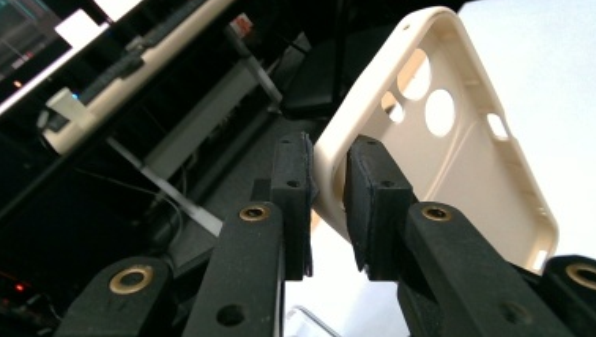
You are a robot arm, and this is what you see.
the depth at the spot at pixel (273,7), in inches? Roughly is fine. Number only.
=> 79
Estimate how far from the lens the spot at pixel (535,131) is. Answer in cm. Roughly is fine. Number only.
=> 34
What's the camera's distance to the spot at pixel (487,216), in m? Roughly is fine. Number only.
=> 0.19
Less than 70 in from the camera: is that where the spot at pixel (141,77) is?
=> Yep
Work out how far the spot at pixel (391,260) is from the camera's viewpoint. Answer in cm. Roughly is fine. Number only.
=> 8
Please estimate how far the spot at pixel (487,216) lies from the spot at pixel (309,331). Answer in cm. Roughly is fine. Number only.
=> 21
